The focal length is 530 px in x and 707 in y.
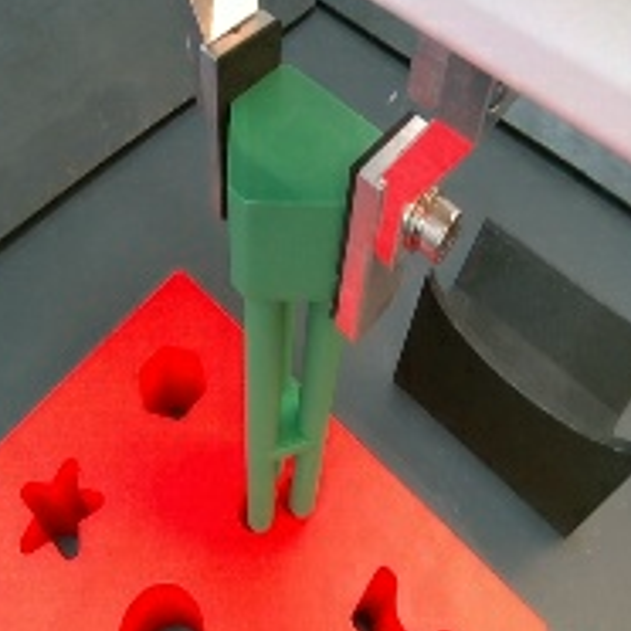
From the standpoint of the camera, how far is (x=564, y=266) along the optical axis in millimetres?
411

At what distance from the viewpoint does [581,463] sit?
275 millimetres

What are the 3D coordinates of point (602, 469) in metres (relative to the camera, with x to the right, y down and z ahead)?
(0.139, 0.057, 0.269)

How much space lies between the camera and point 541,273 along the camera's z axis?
36.0cm

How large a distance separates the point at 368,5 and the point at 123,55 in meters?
0.24

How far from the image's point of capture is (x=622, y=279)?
0.41 meters

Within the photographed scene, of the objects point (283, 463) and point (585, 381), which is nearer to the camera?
point (283, 463)

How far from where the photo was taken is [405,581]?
0.23m

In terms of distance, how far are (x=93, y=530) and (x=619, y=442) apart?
0.24 meters

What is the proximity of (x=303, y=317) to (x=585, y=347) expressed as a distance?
0.18 meters

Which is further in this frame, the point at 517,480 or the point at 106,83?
the point at 106,83

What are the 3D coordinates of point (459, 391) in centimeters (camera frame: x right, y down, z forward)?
(8.1, 3.3, 30.8)

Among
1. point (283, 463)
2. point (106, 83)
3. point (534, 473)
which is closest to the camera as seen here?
point (283, 463)

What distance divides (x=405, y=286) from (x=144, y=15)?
25.9 cm

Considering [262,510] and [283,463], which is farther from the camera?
[283,463]

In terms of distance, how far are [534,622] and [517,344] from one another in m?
0.16

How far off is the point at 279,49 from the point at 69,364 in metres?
0.24

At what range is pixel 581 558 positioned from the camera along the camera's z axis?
0.30 meters

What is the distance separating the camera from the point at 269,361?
165 mm

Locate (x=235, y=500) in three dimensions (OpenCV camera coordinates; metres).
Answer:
(-0.037, 0.064, 0.239)

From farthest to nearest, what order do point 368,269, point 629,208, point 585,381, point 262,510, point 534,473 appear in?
point 629,208
point 585,381
point 534,473
point 262,510
point 368,269

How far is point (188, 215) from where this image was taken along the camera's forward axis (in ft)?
1.28

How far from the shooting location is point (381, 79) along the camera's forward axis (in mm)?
500
